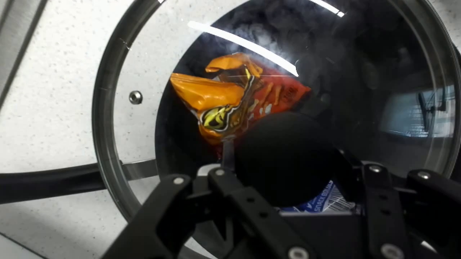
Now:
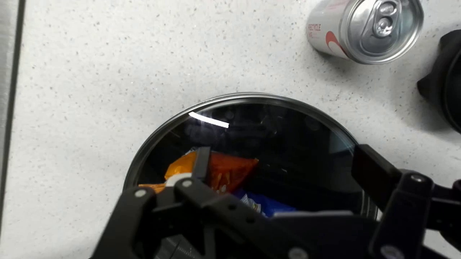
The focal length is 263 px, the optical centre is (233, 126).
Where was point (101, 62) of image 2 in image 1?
out of view
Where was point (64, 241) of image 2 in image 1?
[64, 156]
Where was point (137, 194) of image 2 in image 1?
on the gripper
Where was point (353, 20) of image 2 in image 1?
out of view
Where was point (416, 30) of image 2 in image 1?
out of view
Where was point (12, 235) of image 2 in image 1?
[5, 133]
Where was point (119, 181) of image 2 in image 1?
[152, 93]
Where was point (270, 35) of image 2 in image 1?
out of view
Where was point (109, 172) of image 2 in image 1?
[143, 79]
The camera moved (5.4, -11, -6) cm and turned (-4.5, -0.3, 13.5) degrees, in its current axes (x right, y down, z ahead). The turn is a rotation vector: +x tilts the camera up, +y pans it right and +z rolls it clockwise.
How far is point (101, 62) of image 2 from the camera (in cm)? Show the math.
Match in image 1: out of view, so can't triangulate
Estimated depth ≈ 29.4 cm
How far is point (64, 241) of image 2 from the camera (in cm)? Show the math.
Match in image 1: (64, 156)
Lens distortion: small
Corrected for the turn = (64, 156) rotated by (4.5, 0.3, -13.5) degrees = (77, 173)
Disparity in y = 173 - 241 = -68 px
Pixels from centre = 173 - 126 = 47 px
Depth = (focal length × move down - pixels from centre × move ahead) / disparity = (263 × (-11) - 47 × (-6)) / (-68) = (-2893 - (-282)) / (-68) = -2611 / (-68) = 38.4 cm
